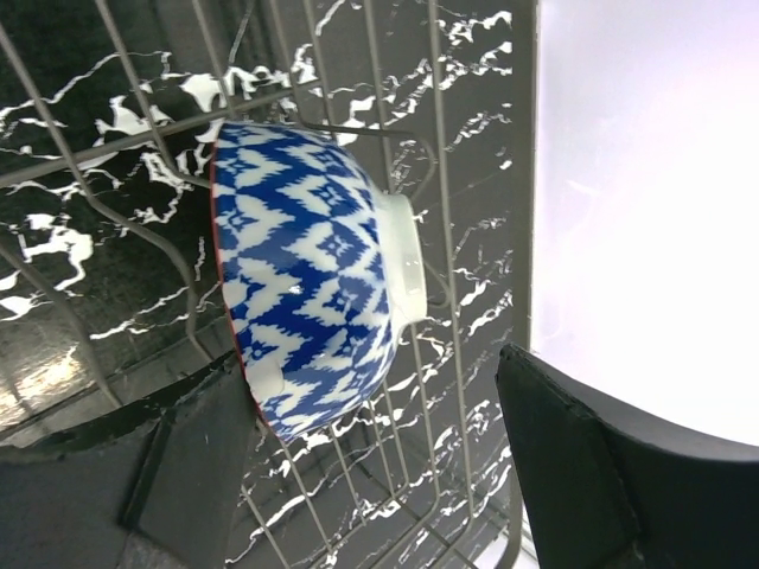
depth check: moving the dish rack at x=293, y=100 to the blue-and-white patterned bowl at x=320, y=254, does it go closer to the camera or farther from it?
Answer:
closer
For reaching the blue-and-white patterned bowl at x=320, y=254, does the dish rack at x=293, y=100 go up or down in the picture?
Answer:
down
